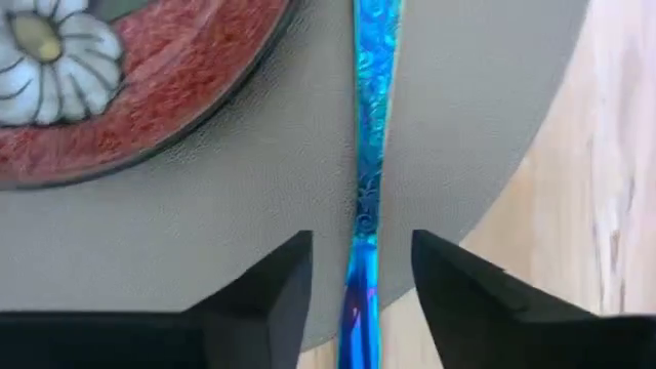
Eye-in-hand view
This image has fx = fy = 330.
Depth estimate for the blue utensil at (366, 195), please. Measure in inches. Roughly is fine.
The blue utensil at (366, 195) sits about 5 inches away.
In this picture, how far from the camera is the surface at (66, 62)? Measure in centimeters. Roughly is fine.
Maybe 11 centimeters.
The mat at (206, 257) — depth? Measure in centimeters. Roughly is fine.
Maybe 14 centimeters.
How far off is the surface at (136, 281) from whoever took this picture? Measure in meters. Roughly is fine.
The depth is 0.14 meters.
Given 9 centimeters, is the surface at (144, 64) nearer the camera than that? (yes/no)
no
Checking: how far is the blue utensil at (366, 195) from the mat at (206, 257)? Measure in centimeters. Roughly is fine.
About 7 centimeters, straight-line.
